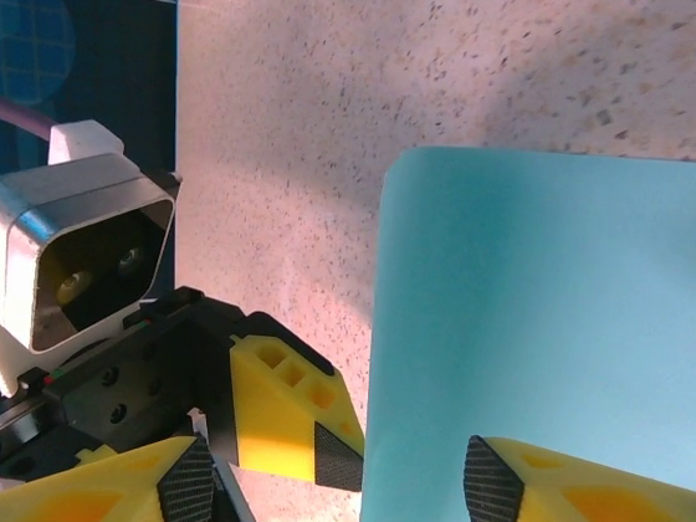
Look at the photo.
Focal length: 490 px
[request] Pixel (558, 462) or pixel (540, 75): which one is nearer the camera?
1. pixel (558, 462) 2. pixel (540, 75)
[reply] 1
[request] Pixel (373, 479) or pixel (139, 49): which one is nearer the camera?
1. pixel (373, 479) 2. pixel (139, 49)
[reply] 1
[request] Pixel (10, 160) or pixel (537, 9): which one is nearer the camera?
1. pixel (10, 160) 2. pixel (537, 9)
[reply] 2
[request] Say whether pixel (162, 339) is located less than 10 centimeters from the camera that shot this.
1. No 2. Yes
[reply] 1
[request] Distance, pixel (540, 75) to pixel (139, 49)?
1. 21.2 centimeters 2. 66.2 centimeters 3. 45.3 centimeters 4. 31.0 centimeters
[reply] 2
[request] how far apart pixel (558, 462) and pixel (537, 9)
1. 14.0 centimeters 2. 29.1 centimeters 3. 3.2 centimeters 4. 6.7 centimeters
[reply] 1
